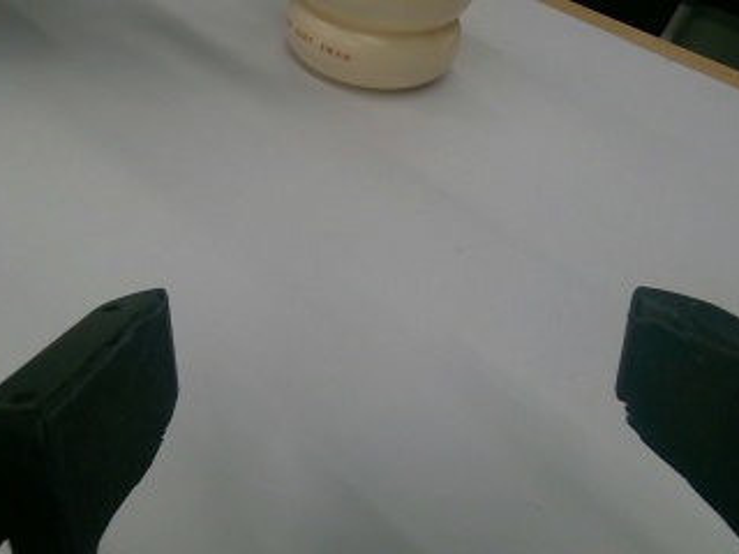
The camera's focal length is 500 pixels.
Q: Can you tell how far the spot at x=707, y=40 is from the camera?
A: 1379 mm.
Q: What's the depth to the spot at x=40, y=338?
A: 151 mm.
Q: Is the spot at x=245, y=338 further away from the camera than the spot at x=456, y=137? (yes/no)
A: No.
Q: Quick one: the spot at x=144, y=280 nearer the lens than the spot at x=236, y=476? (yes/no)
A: No.
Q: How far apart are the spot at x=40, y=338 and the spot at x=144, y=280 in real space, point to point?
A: 36 mm.
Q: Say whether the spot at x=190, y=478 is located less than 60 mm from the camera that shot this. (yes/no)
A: No.
